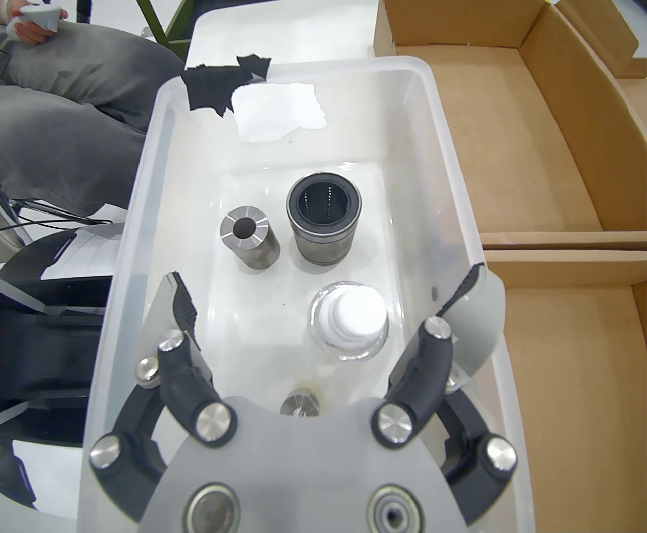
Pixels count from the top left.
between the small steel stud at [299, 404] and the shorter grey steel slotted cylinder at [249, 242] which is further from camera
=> The shorter grey steel slotted cylinder, I'd say.
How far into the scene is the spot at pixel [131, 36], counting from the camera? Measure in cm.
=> Roughly 44.3 centimeters.
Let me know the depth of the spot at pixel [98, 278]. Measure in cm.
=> I'd say 47.0 centimeters.
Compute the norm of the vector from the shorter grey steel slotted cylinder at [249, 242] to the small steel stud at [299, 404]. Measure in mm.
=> It's about 116 millimeters.
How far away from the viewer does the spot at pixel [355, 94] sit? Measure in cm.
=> It's 18.7 centimeters away.
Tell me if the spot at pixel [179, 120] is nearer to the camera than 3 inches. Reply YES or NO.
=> NO.
